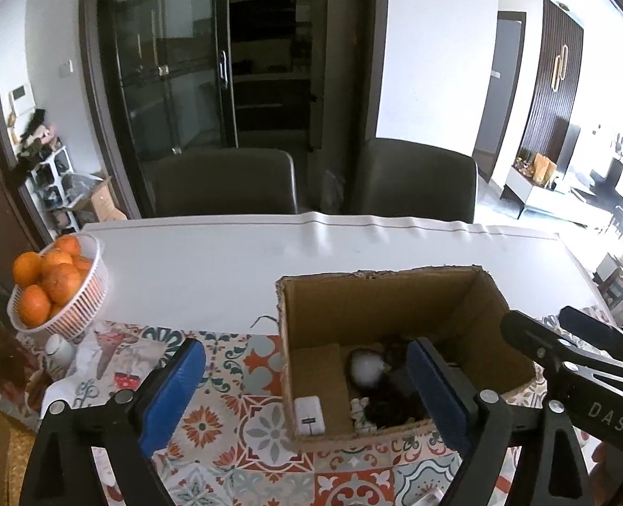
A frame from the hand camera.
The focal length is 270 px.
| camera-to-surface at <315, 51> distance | 114.5 centimetres |
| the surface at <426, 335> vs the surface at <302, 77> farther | the surface at <302, 77> |
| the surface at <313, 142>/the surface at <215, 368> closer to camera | the surface at <215, 368> |
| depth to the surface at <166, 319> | 37.7 centimetres |
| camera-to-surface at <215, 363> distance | 33.1 centimetres |
